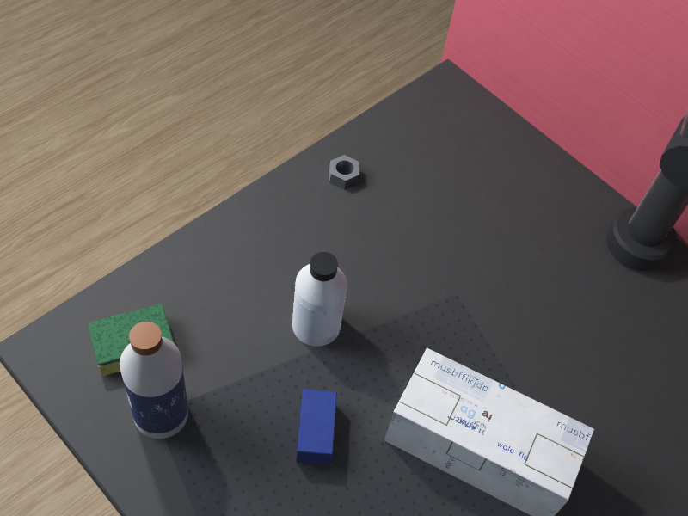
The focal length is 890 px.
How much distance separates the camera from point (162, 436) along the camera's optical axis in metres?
0.971

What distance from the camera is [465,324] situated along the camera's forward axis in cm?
109.1

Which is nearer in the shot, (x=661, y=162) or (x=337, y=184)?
(x=661, y=162)

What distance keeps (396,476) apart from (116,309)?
0.383m

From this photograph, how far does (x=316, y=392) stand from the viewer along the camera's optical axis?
0.987m

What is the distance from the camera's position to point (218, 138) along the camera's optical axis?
7.728 ft

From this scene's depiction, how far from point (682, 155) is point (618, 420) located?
0.313 metres

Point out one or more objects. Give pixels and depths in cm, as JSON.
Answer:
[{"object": "block", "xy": [316, 426], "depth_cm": 96.5}, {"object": "box", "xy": [489, 435], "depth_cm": 92.5}, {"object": "bottle", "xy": [319, 300], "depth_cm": 97.5}, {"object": "nut", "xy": [347, 166], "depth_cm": 120.2}]

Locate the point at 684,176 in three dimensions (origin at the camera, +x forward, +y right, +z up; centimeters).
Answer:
(101.1, 38.7, 9.2)

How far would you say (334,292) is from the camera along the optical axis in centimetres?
97.7

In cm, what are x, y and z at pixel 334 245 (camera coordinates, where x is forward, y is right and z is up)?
(113.9, -1.3, 1.6)

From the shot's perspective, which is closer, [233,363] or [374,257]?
[233,363]

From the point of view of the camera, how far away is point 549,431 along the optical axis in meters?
0.934

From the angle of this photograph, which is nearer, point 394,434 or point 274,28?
point 394,434

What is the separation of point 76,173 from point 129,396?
1.461 m

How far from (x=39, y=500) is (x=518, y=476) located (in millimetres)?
1212

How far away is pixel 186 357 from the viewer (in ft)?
3.390

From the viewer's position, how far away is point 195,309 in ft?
3.510
